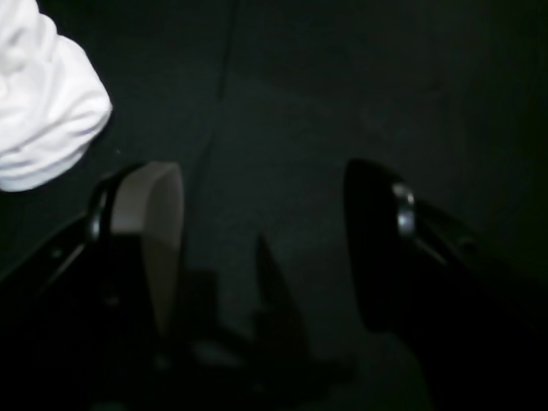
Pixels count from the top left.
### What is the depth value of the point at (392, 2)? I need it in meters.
In this image, the depth of the point at (392, 2) is roughly 0.416m.

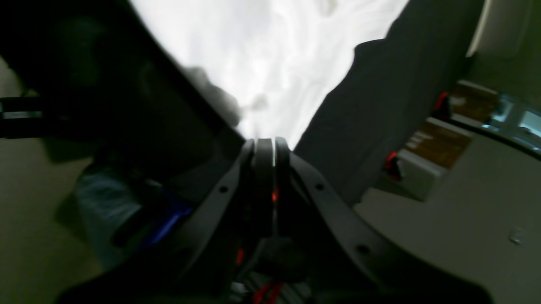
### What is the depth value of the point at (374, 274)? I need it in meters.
In this image, the depth of the point at (374, 274) is roughly 0.050m.

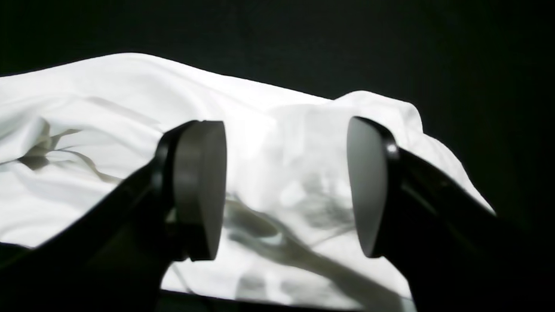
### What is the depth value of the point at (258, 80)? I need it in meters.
In this image, the depth of the point at (258, 80) is roughly 0.298m.

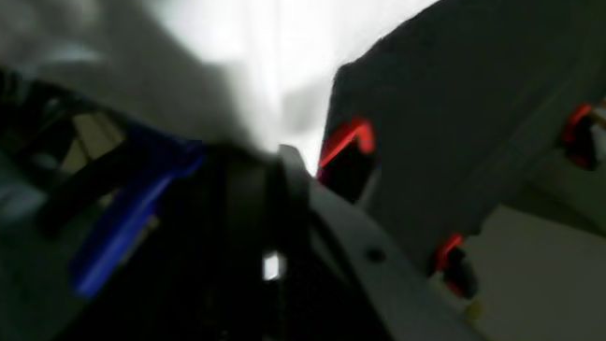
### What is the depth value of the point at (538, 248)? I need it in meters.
In this image, the depth of the point at (538, 248) is roughly 1.943m.

